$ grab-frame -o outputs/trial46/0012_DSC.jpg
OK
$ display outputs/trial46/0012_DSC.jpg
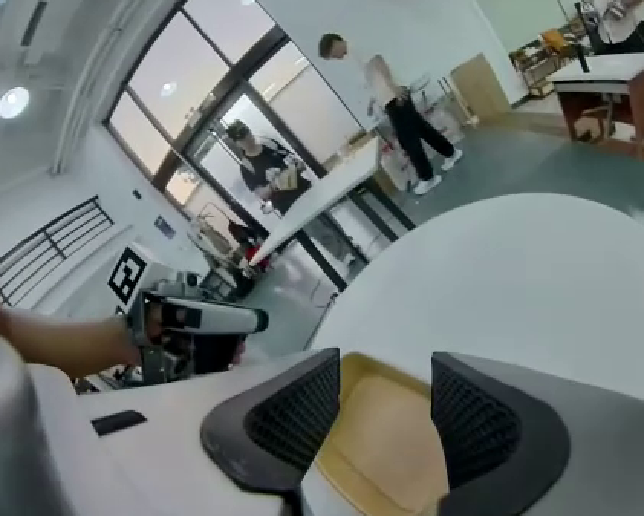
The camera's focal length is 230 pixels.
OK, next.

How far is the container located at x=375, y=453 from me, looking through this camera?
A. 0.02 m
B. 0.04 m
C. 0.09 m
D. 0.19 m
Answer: D
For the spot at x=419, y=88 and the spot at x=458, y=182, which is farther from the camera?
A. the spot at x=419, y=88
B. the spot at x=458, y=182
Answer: A
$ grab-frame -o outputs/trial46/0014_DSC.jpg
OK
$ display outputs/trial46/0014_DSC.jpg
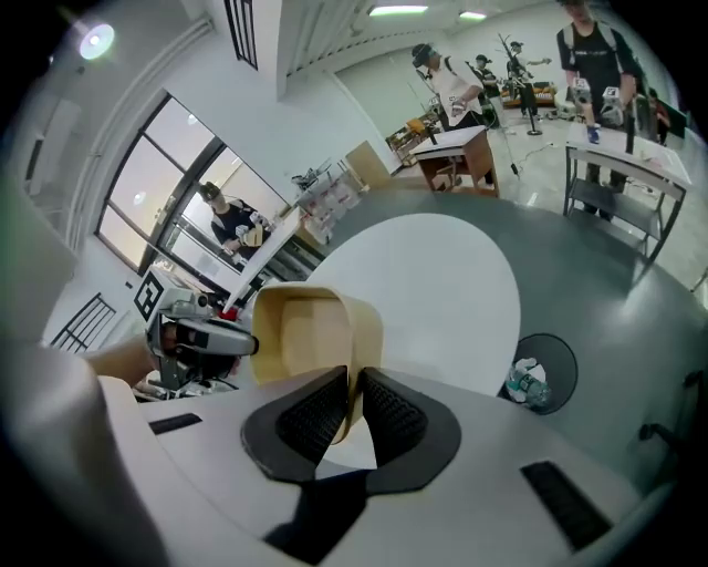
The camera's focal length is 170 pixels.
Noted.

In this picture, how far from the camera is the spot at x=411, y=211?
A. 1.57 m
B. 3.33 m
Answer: A
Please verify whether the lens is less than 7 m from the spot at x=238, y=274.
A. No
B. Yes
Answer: B
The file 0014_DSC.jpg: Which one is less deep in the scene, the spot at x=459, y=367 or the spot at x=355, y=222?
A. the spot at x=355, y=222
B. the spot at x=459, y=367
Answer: B
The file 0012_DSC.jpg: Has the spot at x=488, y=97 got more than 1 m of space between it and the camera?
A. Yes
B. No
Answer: A
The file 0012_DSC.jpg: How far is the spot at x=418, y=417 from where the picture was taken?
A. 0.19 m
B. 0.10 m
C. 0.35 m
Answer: A
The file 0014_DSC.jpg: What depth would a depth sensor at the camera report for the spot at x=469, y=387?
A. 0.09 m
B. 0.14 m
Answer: B
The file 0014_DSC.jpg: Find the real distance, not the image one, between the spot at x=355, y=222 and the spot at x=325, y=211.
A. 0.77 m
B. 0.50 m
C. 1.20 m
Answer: A
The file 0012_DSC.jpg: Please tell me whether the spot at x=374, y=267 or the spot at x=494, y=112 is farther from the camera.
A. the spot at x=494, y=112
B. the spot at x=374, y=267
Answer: A
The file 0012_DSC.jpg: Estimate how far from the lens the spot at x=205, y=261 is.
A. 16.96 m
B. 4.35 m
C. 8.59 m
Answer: B
